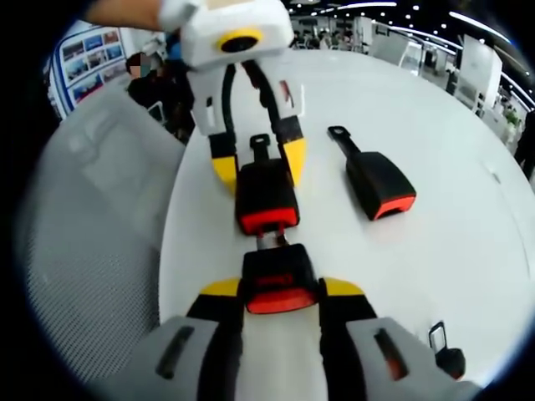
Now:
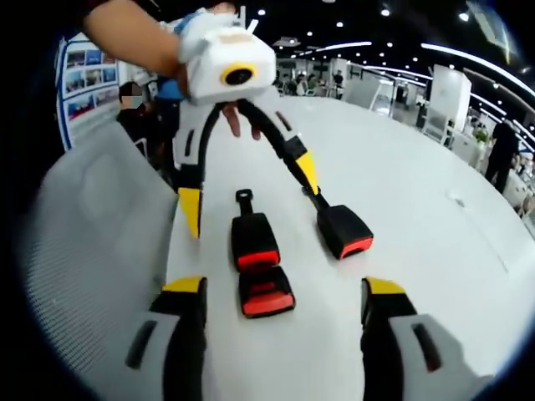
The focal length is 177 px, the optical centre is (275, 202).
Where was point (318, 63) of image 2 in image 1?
[341, 21]
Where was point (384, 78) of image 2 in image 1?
[412, 40]
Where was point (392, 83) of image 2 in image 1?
[420, 46]
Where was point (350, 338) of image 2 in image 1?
hidden
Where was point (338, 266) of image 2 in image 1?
[372, 228]
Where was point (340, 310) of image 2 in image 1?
[369, 289]
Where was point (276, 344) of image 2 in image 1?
[283, 328]
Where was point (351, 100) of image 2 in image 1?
[378, 56]
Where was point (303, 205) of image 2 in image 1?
[329, 149]
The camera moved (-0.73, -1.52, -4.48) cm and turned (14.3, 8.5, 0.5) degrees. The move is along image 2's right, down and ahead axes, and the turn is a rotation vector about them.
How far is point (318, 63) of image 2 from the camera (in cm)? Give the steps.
Same point in image 1: (341, 21)
Lens distortion: too large to triangulate
Depth by eye ≈ 441.6 cm
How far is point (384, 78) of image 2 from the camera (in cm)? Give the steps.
Same point in image 1: (412, 40)
Lens distortion: too large to triangulate
Depth by eye ≈ 376.8 cm
